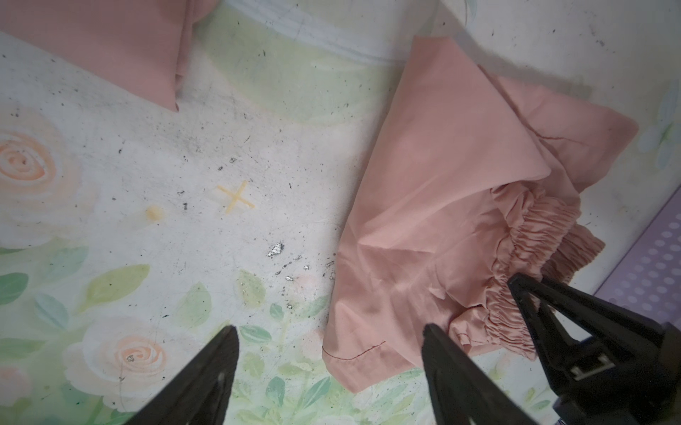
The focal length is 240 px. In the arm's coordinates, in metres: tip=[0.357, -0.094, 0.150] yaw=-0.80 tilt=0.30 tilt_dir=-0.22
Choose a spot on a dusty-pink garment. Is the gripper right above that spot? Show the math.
Dusty-pink garment: pixel (490, 151)
Going straight down, the gripper lands at: (292, 217)
Offset right in the picture ≈ 0.143 m
Offset up in the picture ≈ 0.060 m
Picture right, in the arm's axes = (cos(yaw), sin(yaw)) = (cos(-0.80), sin(-0.80)) = (0.697, -0.717)
Picture up, in the arm's axes = (-sin(yaw), cos(yaw)) = (0.717, 0.697)
Move = offset right * picture right + offset up * picture up = 0.143 * (0.697, -0.717) + 0.060 * (0.717, 0.697) = (0.143, -0.061) m
New position = tip + move = (0.357, -0.094) + (0.143, -0.061) = (0.500, -0.155) m
Length of the move = sqrt(0.143^2 + (-0.061)^2) = 0.155 m
Lined up (within 0.02 m)? 0.155 >= 0.02, so no
